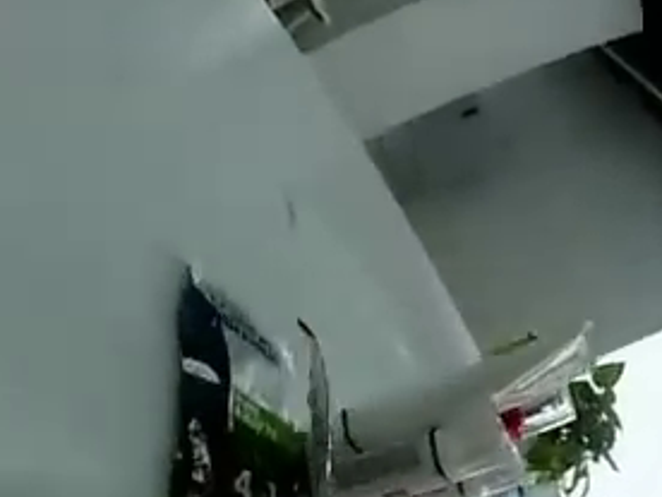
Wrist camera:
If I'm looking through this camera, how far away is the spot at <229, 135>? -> 0.41 metres.
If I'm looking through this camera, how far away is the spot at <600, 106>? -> 3.06 metres.
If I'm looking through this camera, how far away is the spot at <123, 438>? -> 0.17 metres.
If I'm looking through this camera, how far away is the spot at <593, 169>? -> 2.85 metres.
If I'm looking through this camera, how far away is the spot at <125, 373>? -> 0.19 metres.
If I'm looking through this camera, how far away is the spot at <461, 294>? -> 2.81 metres.
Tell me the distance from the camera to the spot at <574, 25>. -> It's roughly 2.44 metres from the lens.
